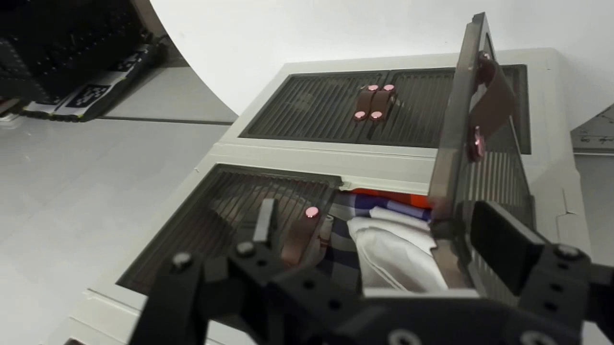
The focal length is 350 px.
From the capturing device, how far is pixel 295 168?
470 mm

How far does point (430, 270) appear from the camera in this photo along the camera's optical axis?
35.2cm

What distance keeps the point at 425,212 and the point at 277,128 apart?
270 millimetres

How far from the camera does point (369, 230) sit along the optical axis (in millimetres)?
419

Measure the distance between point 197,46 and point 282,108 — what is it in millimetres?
338

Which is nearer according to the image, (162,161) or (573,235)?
(573,235)

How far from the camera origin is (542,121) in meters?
0.415

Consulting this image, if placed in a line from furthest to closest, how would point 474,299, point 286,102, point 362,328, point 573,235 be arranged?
point 286,102 → point 573,235 → point 474,299 → point 362,328

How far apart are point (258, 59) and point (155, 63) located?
5.273ft

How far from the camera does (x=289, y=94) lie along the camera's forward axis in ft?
2.100

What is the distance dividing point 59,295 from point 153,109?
906 millimetres

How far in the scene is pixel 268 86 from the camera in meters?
0.681

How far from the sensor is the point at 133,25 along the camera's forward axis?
2.198 meters

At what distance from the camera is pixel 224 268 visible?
11.2 centimetres

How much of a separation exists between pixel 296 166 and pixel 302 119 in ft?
0.399

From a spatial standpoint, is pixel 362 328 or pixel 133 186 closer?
pixel 362 328

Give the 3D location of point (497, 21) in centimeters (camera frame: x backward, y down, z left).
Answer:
(-53.5, -23.2, -29.0)

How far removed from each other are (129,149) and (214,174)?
107.7cm

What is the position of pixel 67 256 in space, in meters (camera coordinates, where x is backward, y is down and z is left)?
(-1.048, 0.247, 0.712)

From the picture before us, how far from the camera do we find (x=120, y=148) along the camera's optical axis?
1452 mm

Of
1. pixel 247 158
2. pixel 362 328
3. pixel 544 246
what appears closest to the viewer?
pixel 362 328

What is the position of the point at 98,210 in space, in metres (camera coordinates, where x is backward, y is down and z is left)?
(-1.178, 0.123, 0.698)

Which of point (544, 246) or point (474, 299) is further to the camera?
point (544, 246)
